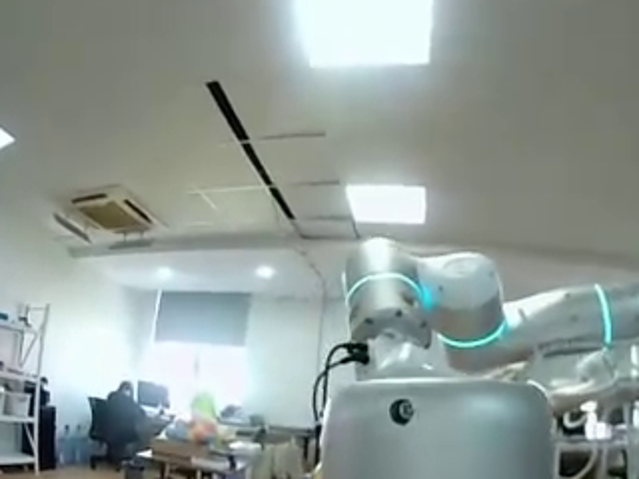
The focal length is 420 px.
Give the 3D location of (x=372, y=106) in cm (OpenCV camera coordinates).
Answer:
(25.8, -76.3, 233.3)

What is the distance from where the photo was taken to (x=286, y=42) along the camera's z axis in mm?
1955

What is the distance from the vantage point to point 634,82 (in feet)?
5.317

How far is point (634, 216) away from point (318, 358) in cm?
357.1

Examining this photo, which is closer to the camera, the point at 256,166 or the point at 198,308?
the point at 256,166

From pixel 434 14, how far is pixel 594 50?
0.756 metres

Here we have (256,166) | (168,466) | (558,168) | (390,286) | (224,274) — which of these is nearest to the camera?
(390,286)

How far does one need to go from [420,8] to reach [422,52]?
273 mm

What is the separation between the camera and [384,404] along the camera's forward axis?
84 millimetres

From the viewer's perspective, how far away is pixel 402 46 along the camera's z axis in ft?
5.949

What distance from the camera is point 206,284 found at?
5.233 metres

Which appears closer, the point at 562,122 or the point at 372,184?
the point at 562,122

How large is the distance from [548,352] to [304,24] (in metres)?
1.739

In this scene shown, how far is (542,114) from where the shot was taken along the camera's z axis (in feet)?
6.806

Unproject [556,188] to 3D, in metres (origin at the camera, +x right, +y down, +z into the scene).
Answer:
(1.645, -0.435, 2.692)

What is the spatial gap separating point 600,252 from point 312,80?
3062mm

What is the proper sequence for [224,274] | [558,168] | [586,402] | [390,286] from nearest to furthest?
[390,286] → [586,402] → [558,168] → [224,274]

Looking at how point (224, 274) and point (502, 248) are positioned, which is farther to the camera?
point (224, 274)

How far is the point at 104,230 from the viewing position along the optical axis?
13.988ft

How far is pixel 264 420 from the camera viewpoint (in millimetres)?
4469

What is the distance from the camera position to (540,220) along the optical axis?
10.359 ft

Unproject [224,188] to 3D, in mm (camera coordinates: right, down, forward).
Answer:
(-785, -434, 3405)

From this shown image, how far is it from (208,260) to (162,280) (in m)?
1.021
